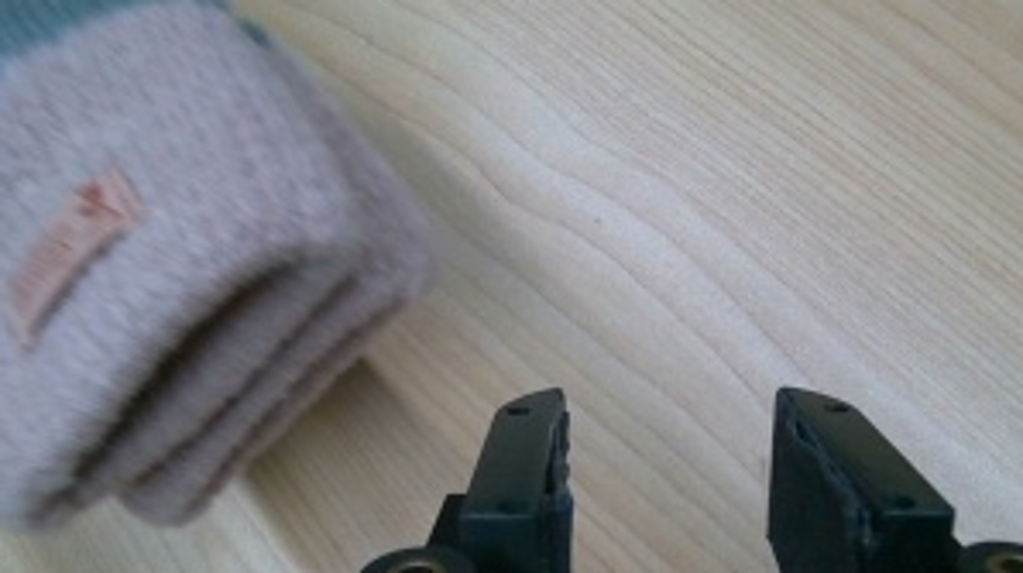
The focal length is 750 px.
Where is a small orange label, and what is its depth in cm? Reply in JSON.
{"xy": [101, 214], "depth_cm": 11.5}
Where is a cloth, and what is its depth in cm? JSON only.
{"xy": [166, 262], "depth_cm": 11.3}
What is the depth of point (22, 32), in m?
0.122
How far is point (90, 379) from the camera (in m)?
0.113
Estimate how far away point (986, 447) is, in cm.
17.1
